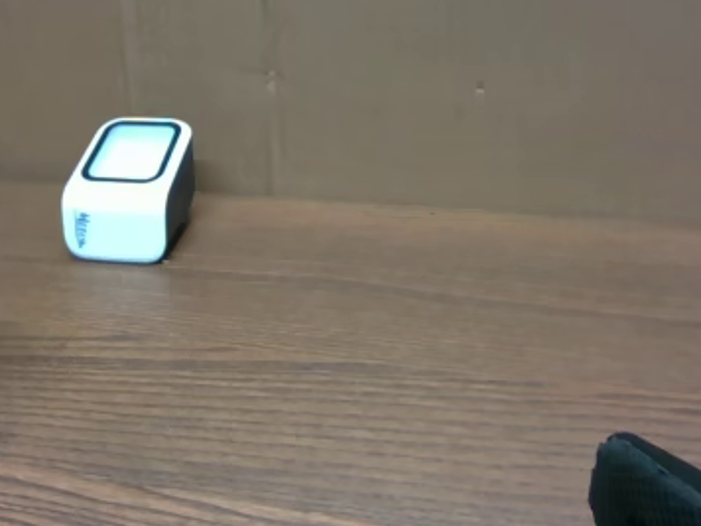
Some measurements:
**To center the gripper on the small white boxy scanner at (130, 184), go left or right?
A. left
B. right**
A

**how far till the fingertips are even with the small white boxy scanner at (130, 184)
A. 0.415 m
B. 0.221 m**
A

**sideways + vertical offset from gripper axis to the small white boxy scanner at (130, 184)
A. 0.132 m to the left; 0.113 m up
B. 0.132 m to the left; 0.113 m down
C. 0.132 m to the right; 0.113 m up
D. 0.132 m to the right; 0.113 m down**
B

